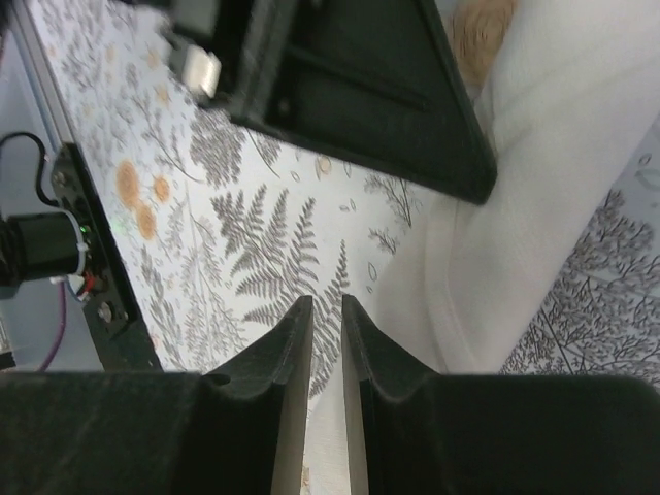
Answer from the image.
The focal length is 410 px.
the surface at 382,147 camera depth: 12.7 centimeters
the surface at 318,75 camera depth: 11.8 centimeters
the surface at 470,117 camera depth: 12.4 centimeters
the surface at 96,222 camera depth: 38.5 centimeters
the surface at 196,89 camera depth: 9.7 centimeters
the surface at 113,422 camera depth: 3.2 centimeters
